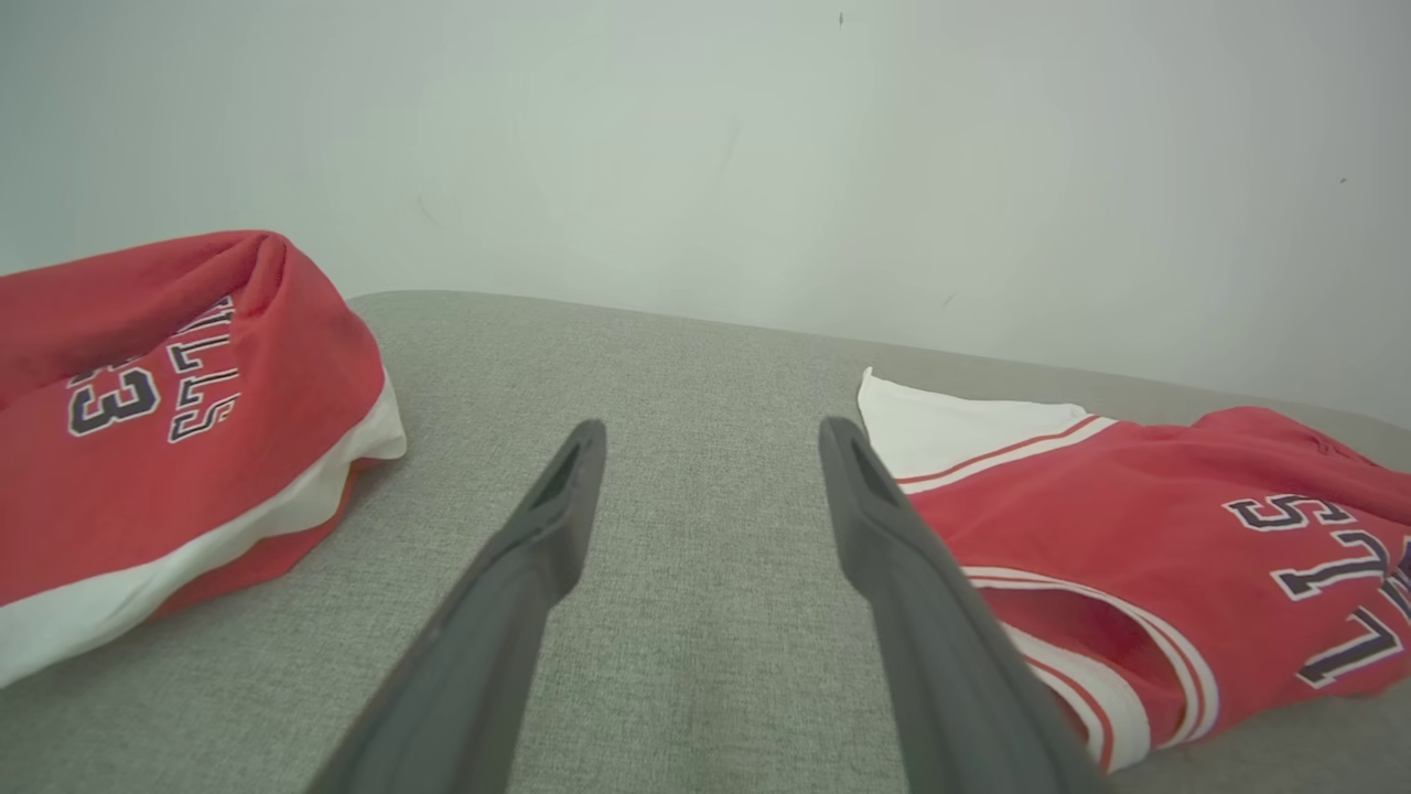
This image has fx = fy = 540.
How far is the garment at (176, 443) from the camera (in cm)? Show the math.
Physical size ≈ 12.9 cm
Edges: (133, 248), (210, 597)
Size in the image = √((210 − 133)² + (597 − 248)²) = 357 px
Distance from the camera = focal length × physical size / size in the image = 540 × 12.9 / 357 = 19.5 cm
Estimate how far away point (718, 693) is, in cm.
18.3
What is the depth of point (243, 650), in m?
0.18
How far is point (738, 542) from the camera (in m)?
0.23
